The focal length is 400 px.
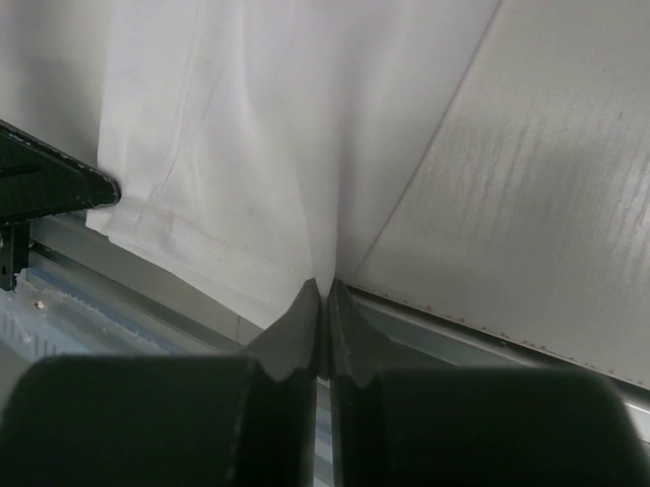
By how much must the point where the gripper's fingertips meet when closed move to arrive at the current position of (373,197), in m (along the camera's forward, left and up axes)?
(-0.006, -0.016, 0.034)

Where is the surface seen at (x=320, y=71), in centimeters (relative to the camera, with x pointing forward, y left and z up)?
(14.7, 0.5, 6.4)

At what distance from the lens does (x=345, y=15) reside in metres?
0.14

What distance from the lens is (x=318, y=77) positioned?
14.8cm

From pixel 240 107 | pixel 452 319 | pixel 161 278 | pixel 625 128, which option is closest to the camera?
pixel 625 128

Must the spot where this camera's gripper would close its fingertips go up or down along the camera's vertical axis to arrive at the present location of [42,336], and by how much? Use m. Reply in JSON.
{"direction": "down", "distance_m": 0.044}

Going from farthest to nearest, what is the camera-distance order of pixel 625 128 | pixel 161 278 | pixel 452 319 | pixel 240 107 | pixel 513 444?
pixel 161 278, pixel 240 107, pixel 452 319, pixel 625 128, pixel 513 444

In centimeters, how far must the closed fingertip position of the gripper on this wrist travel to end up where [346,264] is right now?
1.2

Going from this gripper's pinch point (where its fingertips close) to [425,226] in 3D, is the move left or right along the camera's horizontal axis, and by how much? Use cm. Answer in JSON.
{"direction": "right", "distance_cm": 3.3}

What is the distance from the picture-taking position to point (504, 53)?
0.401 feet

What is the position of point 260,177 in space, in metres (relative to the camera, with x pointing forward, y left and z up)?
(0.166, 0.031, 0.028)

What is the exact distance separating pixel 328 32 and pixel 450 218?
80 mm

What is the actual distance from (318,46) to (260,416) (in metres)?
0.14

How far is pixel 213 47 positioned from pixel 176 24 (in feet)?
0.10

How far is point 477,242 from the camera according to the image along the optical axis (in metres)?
0.13

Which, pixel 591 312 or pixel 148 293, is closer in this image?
pixel 591 312

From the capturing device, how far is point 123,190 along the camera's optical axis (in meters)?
0.21

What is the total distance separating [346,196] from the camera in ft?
0.49

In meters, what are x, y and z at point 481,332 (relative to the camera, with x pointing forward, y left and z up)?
(0.130, -0.048, -0.029)

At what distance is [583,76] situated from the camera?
114 mm

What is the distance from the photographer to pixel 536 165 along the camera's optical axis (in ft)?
0.40

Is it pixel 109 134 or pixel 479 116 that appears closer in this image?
pixel 479 116

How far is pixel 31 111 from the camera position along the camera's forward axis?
24.7cm

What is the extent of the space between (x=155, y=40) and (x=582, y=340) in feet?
0.71

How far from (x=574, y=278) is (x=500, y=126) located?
0.170 feet

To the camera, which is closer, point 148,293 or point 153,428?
point 153,428

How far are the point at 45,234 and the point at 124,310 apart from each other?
0.09 m
